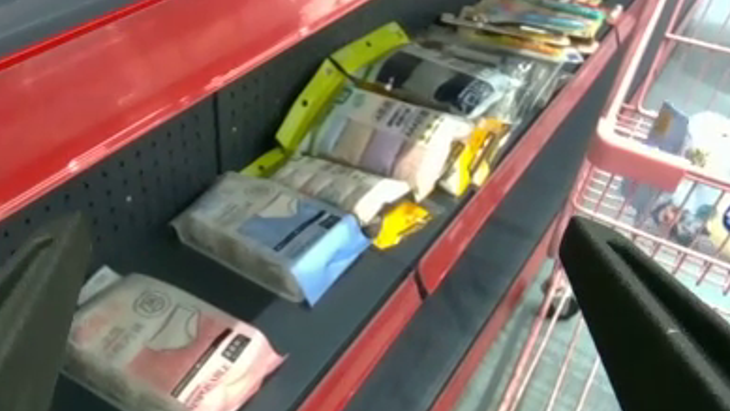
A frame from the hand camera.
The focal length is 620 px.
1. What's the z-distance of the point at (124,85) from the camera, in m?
0.21
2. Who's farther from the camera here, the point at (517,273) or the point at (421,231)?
point at (517,273)
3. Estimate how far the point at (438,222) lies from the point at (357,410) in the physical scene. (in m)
0.40
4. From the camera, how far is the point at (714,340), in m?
0.10
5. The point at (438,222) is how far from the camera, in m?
0.81
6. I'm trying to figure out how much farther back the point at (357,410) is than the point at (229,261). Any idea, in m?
0.31
